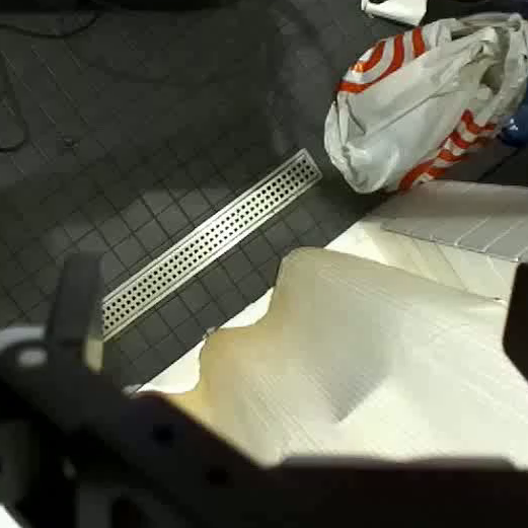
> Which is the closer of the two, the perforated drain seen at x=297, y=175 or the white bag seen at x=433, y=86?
The closer one is the white bag.
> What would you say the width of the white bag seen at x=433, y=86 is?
Maybe 9.9 in.
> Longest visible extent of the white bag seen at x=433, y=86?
Estimated 17.1 in.
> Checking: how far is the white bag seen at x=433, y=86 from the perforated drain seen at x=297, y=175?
12.6 in
